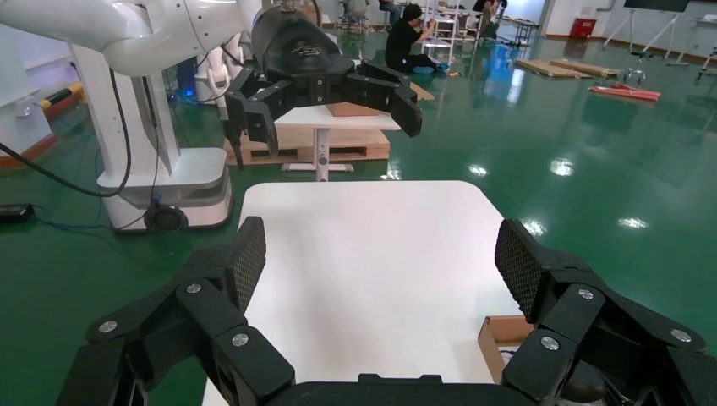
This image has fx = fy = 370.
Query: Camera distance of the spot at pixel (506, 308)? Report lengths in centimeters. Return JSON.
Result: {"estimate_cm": 64.4}
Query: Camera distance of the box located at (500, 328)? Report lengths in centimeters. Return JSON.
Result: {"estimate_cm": 54.4}
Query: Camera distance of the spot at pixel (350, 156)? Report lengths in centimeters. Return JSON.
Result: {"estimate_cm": 305.1}
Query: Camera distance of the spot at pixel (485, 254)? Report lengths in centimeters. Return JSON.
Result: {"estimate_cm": 76.1}
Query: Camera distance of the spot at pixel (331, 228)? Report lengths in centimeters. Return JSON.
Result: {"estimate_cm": 82.4}
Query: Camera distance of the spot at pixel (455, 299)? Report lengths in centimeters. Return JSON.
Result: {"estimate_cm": 65.6}
